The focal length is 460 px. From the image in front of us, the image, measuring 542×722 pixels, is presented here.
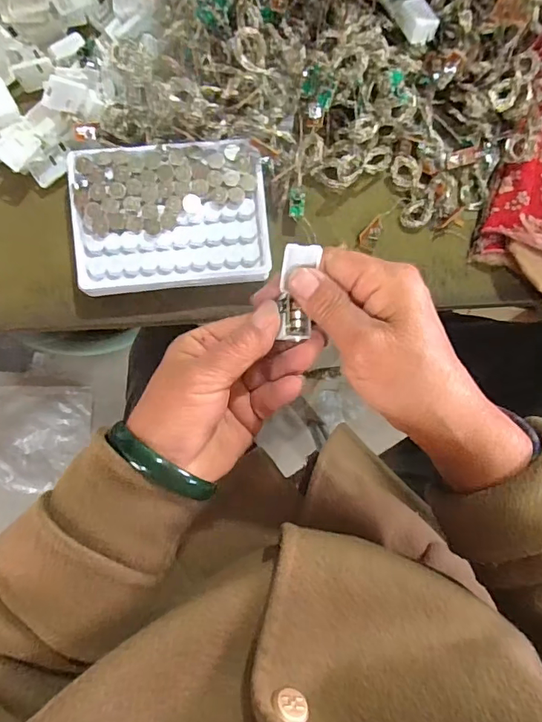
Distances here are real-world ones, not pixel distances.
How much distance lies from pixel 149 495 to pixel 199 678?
0.298ft

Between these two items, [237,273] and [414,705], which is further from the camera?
[237,273]

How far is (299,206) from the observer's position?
1.096 feet

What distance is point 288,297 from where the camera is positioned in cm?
25.8

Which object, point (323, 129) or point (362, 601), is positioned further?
point (323, 129)

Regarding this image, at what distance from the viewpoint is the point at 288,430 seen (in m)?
1.035

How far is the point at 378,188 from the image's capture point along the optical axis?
0.350 m

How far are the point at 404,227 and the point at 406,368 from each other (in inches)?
6.24

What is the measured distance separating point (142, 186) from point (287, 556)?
0.828 ft

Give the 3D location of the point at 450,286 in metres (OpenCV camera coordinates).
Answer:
(0.133, -0.055, 0.343)

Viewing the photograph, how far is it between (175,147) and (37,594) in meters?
0.285

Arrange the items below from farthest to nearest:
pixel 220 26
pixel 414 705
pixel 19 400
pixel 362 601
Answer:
pixel 19 400 → pixel 220 26 → pixel 362 601 → pixel 414 705

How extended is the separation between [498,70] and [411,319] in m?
0.226

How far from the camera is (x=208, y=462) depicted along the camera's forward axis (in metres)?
0.265

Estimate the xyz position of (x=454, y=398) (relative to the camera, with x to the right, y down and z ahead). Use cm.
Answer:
(9.3, 1.9, 23.0)

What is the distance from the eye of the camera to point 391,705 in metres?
0.178

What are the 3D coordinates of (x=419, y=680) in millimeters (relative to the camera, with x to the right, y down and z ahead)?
(63, 135, 184)

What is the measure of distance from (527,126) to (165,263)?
0.272 m

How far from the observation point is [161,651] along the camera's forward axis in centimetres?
20.0

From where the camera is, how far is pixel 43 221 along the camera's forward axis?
0.342m

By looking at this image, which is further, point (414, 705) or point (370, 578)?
point (370, 578)

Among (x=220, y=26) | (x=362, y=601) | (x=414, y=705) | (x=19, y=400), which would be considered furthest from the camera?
(x=19, y=400)

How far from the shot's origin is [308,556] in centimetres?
23.5
